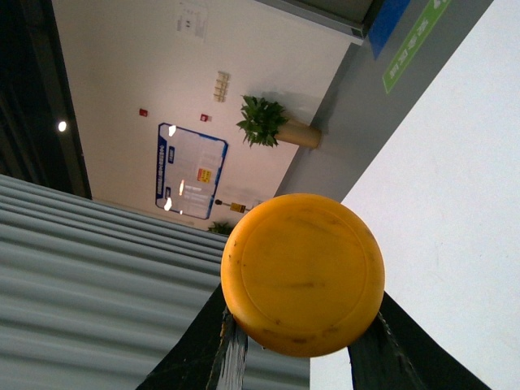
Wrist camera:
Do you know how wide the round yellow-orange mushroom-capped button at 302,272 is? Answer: about 38 mm
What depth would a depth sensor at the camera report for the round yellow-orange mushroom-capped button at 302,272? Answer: about 73 mm
